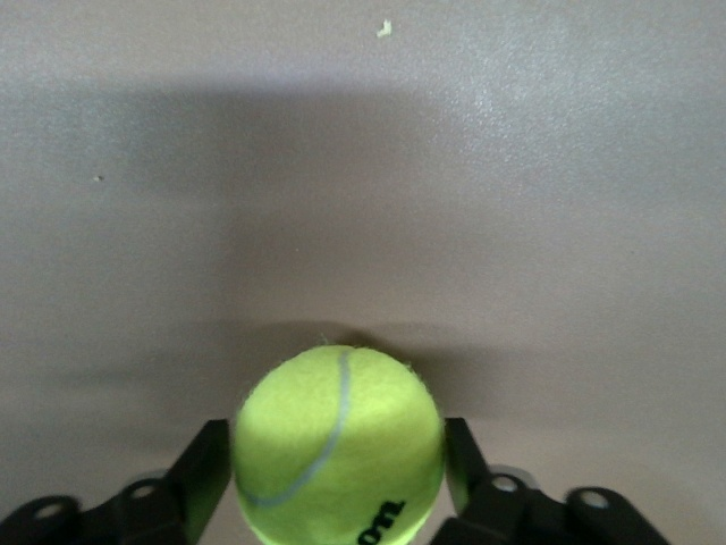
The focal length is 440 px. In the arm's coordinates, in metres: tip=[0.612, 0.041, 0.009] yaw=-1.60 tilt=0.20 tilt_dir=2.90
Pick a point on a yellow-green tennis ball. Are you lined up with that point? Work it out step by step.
Yellow-green tennis ball: pixel (338, 449)
Spot straight below the gripper: (339, 412)
Offset right in the picture ≈ 0.004 m
Offset up in the picture ≈ 0.025 m, ignoring height (the point only appears below the landing spot because of the viewpoint)
Picture right, in the arm's axes = (cos(yaw), sin(yaw)) = (cos(-1.60), sin(-1.60)) = (-0.029, -1.000)
Picture up, in the arm's axes = (-sin(yaw), cos(yaw)) = (1.000, -0.029)
Move = offset right × picture right + offset up × picture up = 0.004 × (-0.029, -1.000) + 0.025 × (1.000, -0.029) = (0.025, -0.005) m
New position = tip + move = (0.612, 0.041) + (0.025, -0.005) = (0.637, 0.036) m
Distance to move = √(0.025² + (-0.005)²) = 0.025 m
Lined up (within 0.02 m)? 0.025 ≥ 0.02, so no
